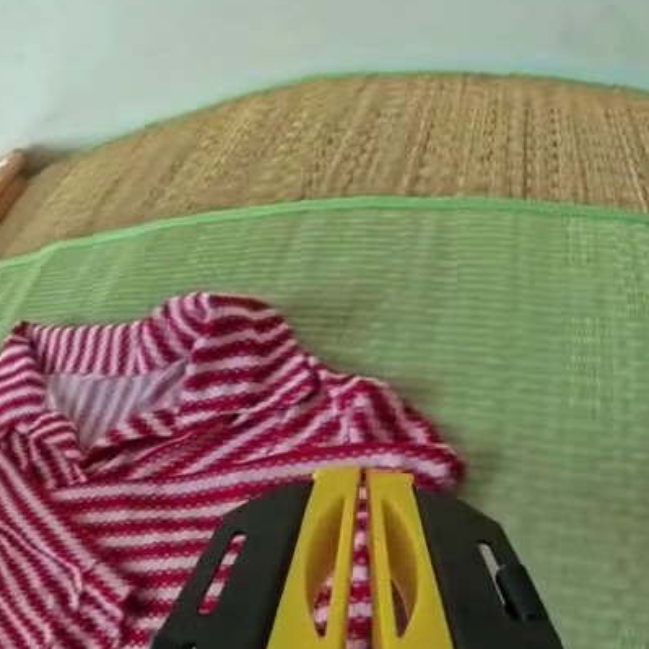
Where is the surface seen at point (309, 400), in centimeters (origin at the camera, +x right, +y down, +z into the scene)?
(-0.9, 4.5, 27.3)

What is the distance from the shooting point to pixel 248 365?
0.293 meters

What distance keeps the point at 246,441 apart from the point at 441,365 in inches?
4.97

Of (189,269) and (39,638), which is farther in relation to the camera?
(189,269)

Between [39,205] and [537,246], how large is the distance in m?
0.714

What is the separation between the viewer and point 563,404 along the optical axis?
230 mm

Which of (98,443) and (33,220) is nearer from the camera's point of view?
(98,443)

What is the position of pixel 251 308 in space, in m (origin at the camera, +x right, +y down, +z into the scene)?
(-0.051, -0.013, 0.326)

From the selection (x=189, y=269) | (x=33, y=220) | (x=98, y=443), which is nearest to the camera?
(x=98, y=443)

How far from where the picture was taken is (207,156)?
54.1 centimetres

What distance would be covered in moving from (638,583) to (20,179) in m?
1.019

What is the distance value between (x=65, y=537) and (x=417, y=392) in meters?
0.245

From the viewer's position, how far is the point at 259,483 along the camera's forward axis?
240mm

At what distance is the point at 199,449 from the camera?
0.906ft

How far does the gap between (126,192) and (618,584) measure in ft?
2.052

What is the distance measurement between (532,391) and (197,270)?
0.941 feet

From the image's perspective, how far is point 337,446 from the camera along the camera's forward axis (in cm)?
23.4

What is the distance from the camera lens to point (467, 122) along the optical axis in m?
0.440

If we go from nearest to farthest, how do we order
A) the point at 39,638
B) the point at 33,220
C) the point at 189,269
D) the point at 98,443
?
the point at 39,638 < the point at 98,443 < the point at 189,269 < the point at 33,220

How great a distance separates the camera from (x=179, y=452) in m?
0.280

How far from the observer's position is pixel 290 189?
0.438 metres

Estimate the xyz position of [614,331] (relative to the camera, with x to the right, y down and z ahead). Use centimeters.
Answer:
(17.5, -0.7, 25.1)

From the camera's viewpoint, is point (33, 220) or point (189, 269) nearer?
point (189, 269)
